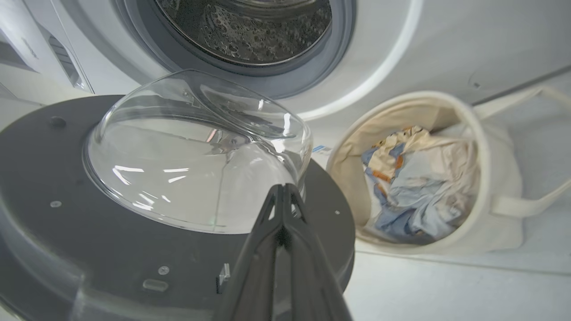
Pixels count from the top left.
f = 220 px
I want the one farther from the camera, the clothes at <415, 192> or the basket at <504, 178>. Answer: The clothes.
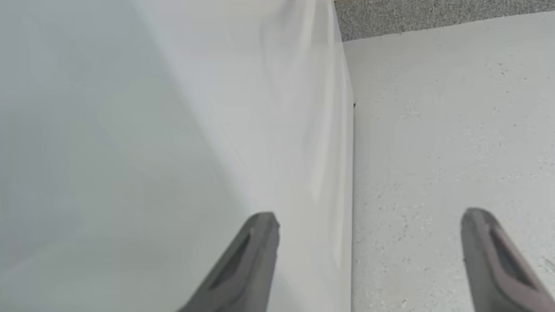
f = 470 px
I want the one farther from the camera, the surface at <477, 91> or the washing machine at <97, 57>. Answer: The surface at <477, 91>.
